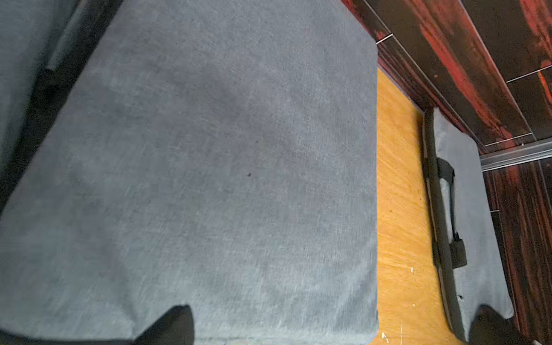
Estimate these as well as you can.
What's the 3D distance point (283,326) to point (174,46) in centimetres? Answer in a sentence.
My estimate is 19.9 cm.
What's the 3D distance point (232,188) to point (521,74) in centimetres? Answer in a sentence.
My estimate is 57.9 cm.
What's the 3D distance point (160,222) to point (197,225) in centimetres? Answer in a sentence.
My estimate is 2.1 cm.
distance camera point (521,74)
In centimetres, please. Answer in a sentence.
The camera is 46.2 cm from point (521,74).
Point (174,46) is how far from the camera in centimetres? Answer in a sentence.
The depth is 20.0 cm.
